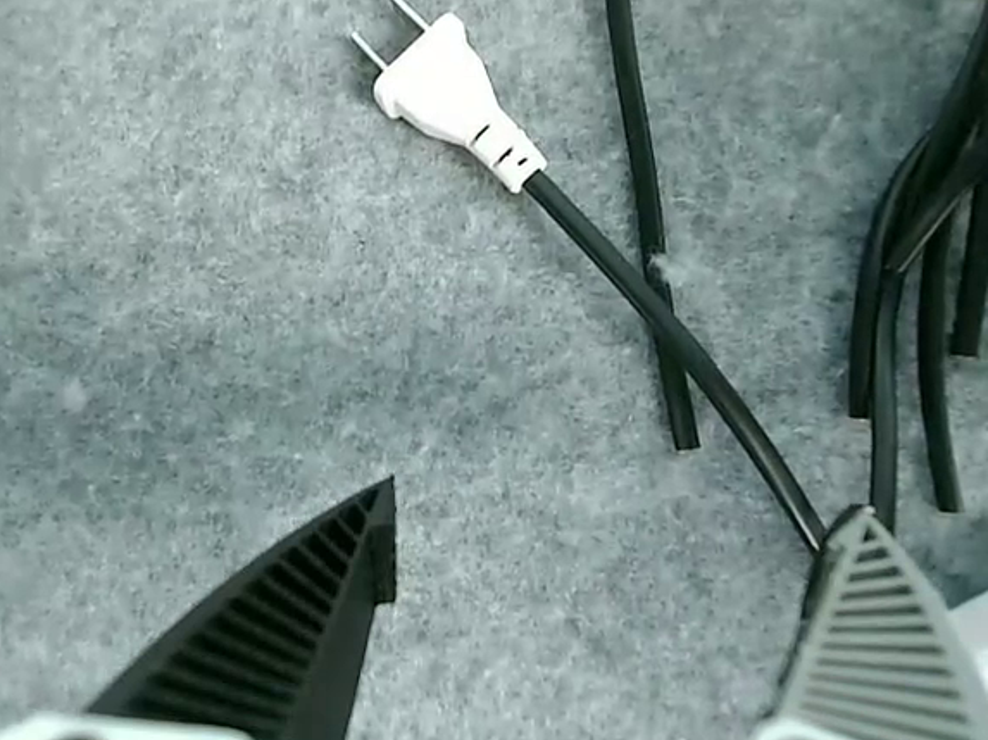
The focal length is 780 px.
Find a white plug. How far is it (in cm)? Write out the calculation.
Location: (438, 87)
Edge pixels: (409, 121), (487, 74)
Size in the image = sqrt((487 - 409)^2 + (121 - 74)^2) = 91 px
Actual size: about 1.9 cm
Distance from the camera = focal length * actual size / size in the image = 780 * 1.9 / 91 = 16.3 cm
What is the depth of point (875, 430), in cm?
16.3
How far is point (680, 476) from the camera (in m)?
0.17
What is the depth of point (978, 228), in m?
0.17
